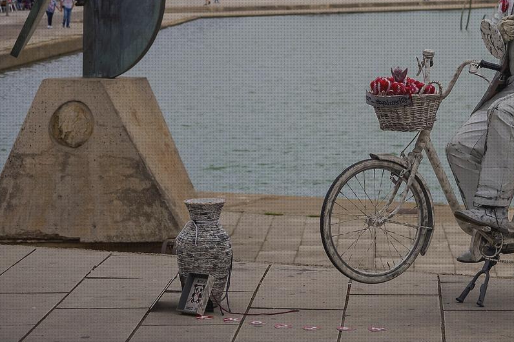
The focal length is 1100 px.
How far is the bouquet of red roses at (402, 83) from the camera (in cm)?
514.1
